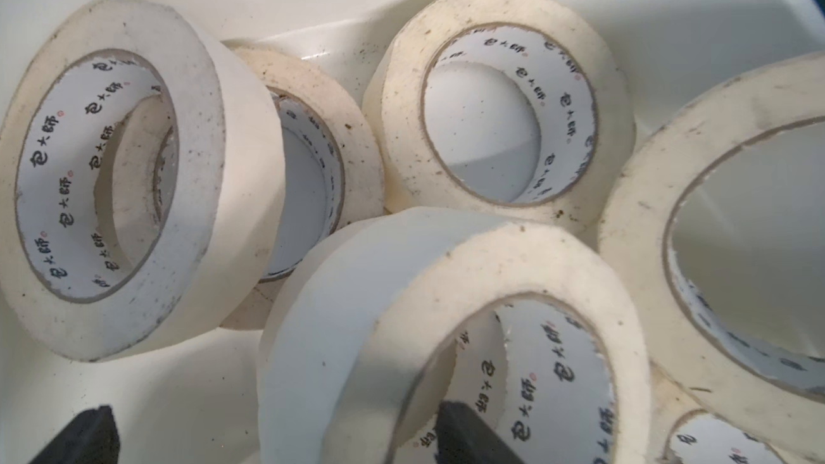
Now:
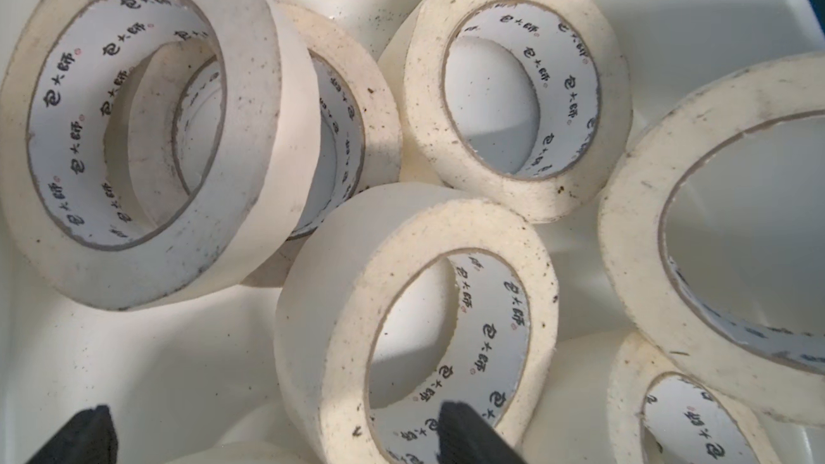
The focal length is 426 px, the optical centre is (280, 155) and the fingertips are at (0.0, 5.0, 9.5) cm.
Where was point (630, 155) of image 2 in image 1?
[624, 175]
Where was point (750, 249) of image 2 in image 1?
[783, 267]
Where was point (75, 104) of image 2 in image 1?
[62, 162]
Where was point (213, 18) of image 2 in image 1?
[166, 76]
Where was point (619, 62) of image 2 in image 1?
[615, 75]
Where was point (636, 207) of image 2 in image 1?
[635, 230]
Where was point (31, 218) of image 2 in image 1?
[17, 273]
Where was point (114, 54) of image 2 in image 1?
[97, 111]
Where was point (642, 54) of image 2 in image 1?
[640, 64]
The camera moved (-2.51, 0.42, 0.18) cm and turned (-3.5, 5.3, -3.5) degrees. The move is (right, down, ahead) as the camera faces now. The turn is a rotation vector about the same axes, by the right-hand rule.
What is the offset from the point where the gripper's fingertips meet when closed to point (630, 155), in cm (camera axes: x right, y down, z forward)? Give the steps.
In image 1: (624, 175)
Lens distortion: small
With the camera's turn undone = (624, 175) rotated by (3.5, -5.3, 3.5) degrees = (562, 167)
Shift in x = 562 - 630 = -68 px
Pixels from centre = 562 - 280 = 282 px
Depth = (focal length × move right - pixels from centre × move ahead) / shift = (426 × (-2.51) - 282 × 0.18) / (-68) = (-1069.26 - 50.76) / (-68) = -1120.02 / (-68) = 16.5 cm
Right of the camera = (x - centre x) × depth / focal length = (630 - 280) × 16.5 / 426 = 13.6 cm
Down from the camera = (y - centre y) × depth / focal length = (155 - 155) × 16.5 / 426 = 0.0 cm
From the fingertips = (right, down, depth) - fingertips = (13.6, 0.0, 16.5) - (0.0, 5.0, 9.5) = (13.6, -5.0, 7.0) cm
Between the fingers? no
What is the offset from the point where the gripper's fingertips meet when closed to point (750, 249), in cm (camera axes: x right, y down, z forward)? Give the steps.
In image 1: (783, 267)
Lens distortion: small
With the camera's turn undone = (783, 267) rotated by (3.5, -5.3, 3.5) degrees = (685, 256)
Shift in x = 685 - 750 = -65 px
Pixels from centre = 685 - 280 = 405 px
Depth = (focal length × move right - pixels from centre × move ahead) / shift = (426 × (-2.51) - 405 × 0.18) / (-65) = (-1069.26 - 72.9) / (-65) = -1142.16 / (-65) = 17.6 cm
Right of the camera ≈ 19.6 cm
Down from the camera ≈ 3.6 cm
From the fingertips = (right, down, depth) - fingertips = (19.6, 3.6, 17.6) - (0.0, 5.0, 9.5) = (19.6, -1.4, 8.1) cm
Between the fingers? no
